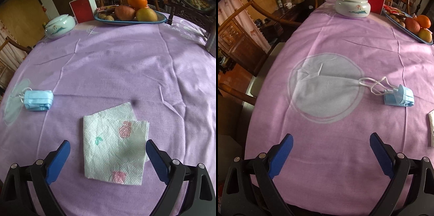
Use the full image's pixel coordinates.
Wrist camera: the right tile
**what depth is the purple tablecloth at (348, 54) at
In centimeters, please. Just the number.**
21

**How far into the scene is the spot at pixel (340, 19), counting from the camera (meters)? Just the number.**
0.26

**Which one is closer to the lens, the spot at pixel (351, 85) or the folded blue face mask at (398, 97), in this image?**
folded blue face mask at (398, 97)

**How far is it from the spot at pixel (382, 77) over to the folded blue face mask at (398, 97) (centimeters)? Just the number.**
7

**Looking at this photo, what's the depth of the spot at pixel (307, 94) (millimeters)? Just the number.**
196

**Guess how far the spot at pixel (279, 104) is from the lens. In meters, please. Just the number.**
0.19

